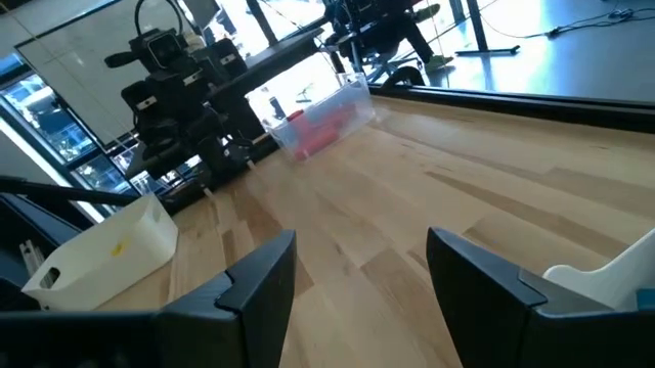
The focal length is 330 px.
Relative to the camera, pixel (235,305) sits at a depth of 2.4 inches.
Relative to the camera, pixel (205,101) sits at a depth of 22.0 inches.
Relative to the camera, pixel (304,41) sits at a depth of 23.5 inches.
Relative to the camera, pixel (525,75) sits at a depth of 97.5 inches.
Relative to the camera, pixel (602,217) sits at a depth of 10.0 inches.
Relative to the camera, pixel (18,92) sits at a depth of 110.6 inches.
